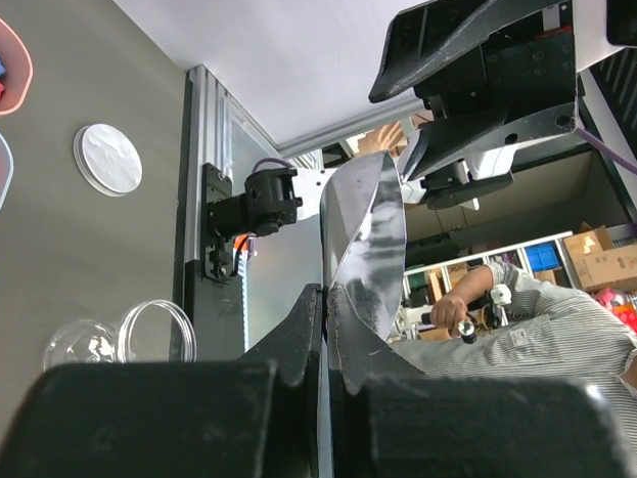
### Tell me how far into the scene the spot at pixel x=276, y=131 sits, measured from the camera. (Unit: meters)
0.934 m

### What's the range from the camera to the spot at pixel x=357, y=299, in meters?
0.152 m

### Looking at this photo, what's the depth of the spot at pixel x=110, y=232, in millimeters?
452 mm

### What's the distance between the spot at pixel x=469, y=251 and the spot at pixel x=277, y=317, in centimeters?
370.4 cm

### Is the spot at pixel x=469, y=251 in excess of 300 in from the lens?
no

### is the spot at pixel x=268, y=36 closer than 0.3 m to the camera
no

